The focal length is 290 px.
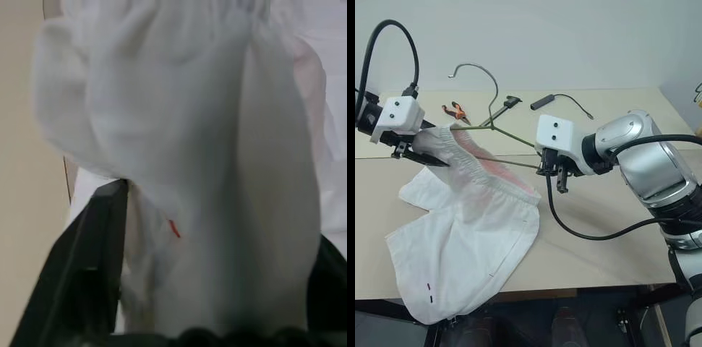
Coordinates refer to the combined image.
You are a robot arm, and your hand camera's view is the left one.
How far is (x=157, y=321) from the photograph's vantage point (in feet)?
0.249

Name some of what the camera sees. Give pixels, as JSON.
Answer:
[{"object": "shorts", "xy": [212, 160]}]

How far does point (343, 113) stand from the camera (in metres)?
0.231

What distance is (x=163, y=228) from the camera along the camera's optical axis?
3.29 inches

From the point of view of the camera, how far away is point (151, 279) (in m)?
0.084

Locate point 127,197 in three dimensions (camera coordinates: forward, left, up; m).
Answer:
(0.084, 0.014, -0.007)

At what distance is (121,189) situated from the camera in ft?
0.262

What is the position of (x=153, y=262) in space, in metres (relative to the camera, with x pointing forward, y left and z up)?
(0.085, 0.006, -0.027)

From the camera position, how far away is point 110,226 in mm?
69

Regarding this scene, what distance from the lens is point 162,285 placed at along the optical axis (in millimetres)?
80

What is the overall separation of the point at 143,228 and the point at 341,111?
212 millimetres

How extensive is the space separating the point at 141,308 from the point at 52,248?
0.030 m

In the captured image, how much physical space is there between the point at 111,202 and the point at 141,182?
11 mm

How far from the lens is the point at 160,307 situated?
77 mm
